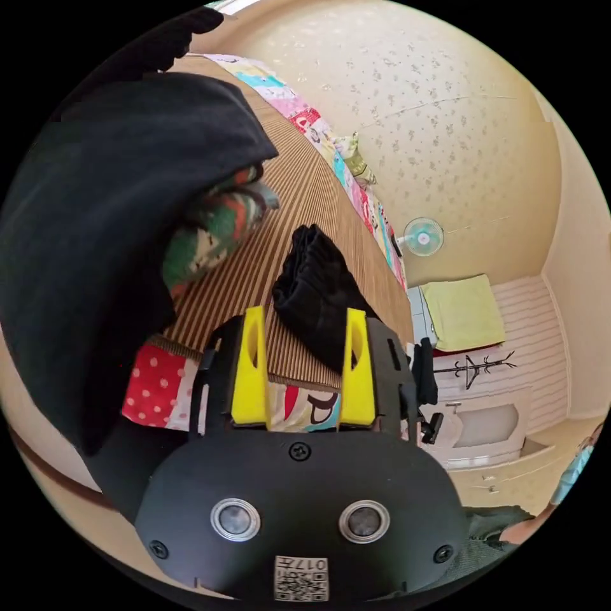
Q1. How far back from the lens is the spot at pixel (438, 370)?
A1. 211 cm, roughly.

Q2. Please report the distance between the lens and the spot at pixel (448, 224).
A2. That's 154 cm.

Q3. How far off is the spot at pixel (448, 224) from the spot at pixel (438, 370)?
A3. Estimated: 193 cm.

